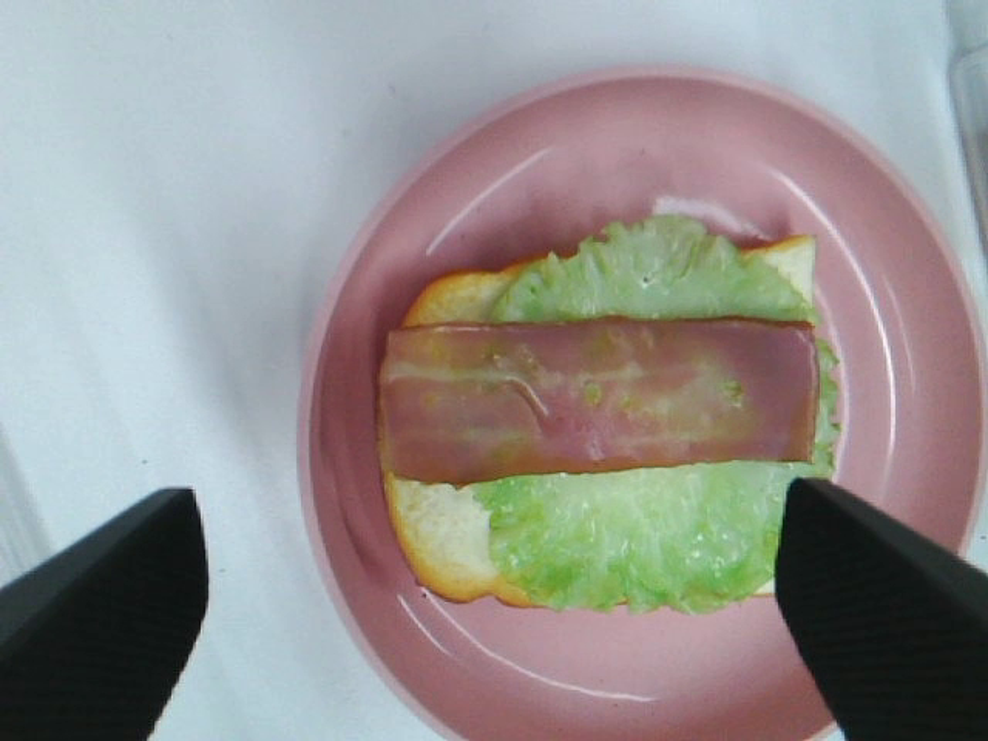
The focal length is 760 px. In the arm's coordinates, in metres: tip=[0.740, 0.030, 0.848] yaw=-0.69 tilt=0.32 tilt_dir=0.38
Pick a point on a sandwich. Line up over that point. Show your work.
Sandwich: pixel (602, 416)
Where the gripper would land: (433, 425)
Gap right in the picture ≈ 0.047 m
Gap up in the picture ≈ 0.003 m
Picture right, in the arm's axes = (cos(yaw), sin(yaw)) = (cos(-0.69), sin(-0.69)) = (0.771, -0.637)
Picture up, in the arm's axes = (-sin(yaw), cos(yaw)) = (0.637, 0.771)
Move = gap right × picture right + gap up × picture up = 0.047 × (0.771, -0.637) + 0.003 × (0.637, 0.771) = (0.038, -0.028) m
New position = tip + move = (0.740, 0.030) + (0.038, -0.028) = (0.778, 0.002) m
Distance to move = √(0.038² + (-0.028)²) = 0.047 m
Lined up before moving (within 0.02 m)? 0.047 ≥ 0.02, so no
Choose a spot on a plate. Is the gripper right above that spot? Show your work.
Plate: pixel (592, 150)
Where the gripper would land: (433, 425)
Gap right in the picture ≈ 0.048 m
Gap up in the picture ≈ 0.079 m
Picture right, in the arm's axes = (cos(yaw), sin(yaw)) = (cos(-0.69), sin(-0.69)) = (0.771, -0.637)
Picture up, in the arm's axes = (-sin(yaw), cos(yaw)) = (0.637, 0.771)
Move = gap right × picture right + gap up × picture up = 0.048 × (0.771, -0.637) + 0.079 × (0.637, 0.771) = (0.087, 0.030) m
New position = tip + move = (0.740, 0.030) + (0.087, 0.030) = (0.827, 0.060) m
Distance to move = √(0.087² + 0.030²) = 0.092 m
Lined up (within 0.02 m)? 0.092 ≥ 0.02, so no
